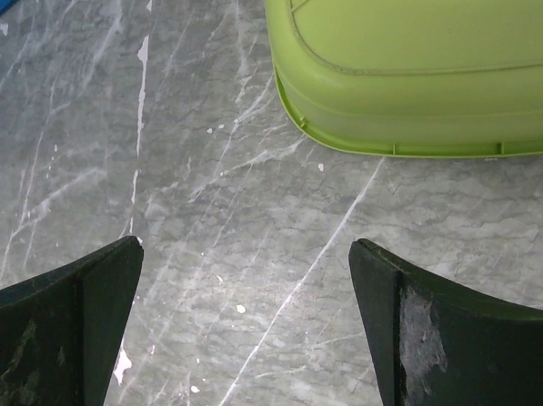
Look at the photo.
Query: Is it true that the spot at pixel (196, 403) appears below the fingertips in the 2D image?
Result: Yes
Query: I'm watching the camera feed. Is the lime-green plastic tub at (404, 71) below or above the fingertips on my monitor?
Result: Above
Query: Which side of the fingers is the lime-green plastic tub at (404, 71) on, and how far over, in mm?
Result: Right 67 millimetres
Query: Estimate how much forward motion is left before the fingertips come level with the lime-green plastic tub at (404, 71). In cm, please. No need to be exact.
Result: 6 centimetres
